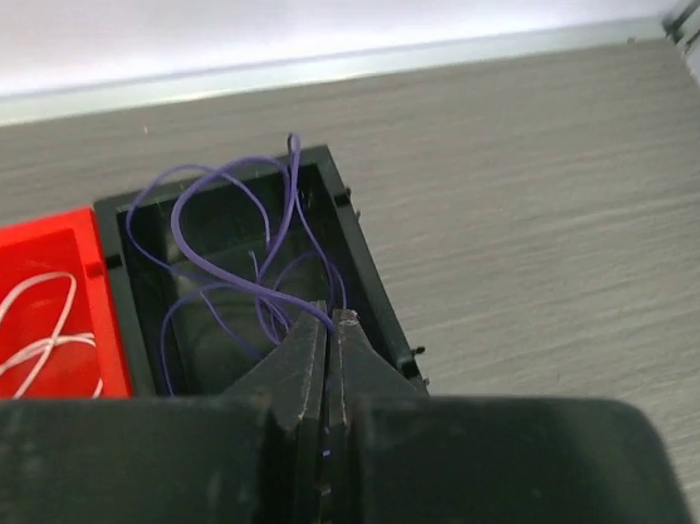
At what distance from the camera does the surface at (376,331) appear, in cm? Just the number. 23.3
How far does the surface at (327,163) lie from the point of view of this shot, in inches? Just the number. 10.0
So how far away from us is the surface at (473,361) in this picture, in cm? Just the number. 30.5
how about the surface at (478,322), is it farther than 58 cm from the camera no
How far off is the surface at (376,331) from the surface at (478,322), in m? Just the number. 0.107
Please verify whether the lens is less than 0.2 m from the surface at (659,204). no
